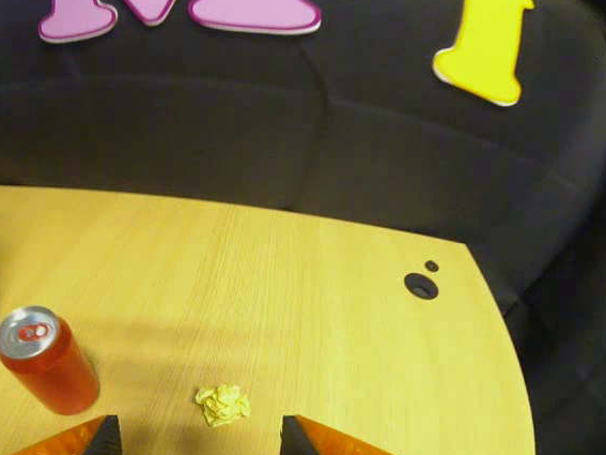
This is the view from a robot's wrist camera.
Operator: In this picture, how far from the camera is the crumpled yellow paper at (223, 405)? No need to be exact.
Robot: That's 26 centimetres.
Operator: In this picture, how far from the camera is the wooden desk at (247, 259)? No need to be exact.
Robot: That's 45 centimetres.
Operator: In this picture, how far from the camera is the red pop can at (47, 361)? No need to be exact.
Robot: That's 16 centimetres.
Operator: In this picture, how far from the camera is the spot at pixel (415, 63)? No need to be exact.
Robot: That's 39 centimetres.
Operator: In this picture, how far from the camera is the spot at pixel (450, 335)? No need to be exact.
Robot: That's 42 centimetres.
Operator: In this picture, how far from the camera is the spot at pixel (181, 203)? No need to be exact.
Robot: That's 54 centimetres.
